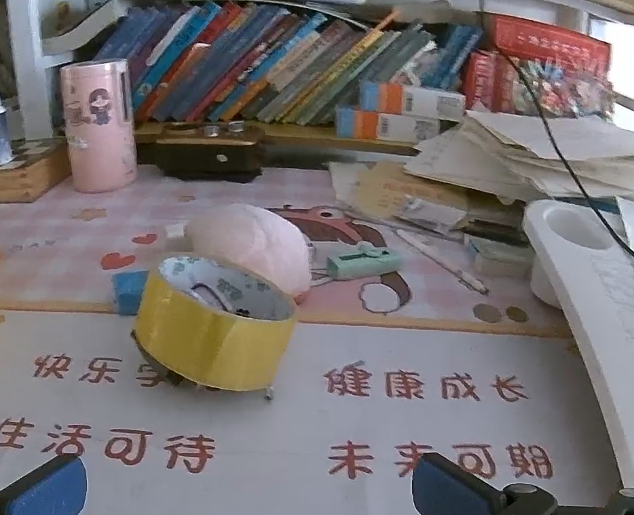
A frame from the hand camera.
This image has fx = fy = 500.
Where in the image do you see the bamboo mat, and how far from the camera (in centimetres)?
I can't spot any bamboo mat.
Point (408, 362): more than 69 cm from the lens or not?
No.
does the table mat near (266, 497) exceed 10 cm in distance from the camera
Yes.
